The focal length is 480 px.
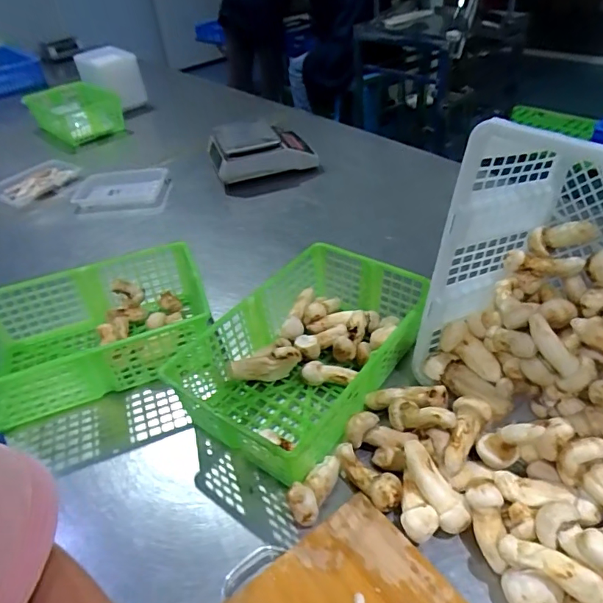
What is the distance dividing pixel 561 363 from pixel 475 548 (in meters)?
0.22

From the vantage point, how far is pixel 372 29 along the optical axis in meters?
2.24

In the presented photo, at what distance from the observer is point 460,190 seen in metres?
0.53

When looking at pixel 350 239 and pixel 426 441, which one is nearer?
pixel 426 441

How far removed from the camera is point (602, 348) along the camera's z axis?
0.52 metres

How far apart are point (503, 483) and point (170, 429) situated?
0.40 metres

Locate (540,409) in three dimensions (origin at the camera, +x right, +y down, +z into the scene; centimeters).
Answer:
(28.0, 12.7, 56.2)

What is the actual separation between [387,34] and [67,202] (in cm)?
185.5

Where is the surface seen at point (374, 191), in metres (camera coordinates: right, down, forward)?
(0.174, -0.261, 1.136)

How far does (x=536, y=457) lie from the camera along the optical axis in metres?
0.53

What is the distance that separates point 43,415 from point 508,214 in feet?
2.14

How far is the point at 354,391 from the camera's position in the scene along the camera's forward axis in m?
0.57

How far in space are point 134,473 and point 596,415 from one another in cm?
52.7

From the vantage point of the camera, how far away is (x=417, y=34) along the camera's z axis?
2258mm

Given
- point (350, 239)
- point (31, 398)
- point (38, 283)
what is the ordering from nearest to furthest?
point (31, 398)
point (38, 283)
point (350, 239)

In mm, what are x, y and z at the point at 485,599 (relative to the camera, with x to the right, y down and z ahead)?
(177, 286, 460)

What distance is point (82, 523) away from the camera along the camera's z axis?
1.778 feet

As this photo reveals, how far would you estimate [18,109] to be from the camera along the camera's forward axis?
1.59m

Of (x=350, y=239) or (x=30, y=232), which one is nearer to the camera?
(x=350, y=239)

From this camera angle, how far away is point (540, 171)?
1.909 ft

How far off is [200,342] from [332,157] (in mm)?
728

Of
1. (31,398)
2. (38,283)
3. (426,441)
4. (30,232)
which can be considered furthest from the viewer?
(30,232)

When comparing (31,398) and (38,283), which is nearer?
(31,398)
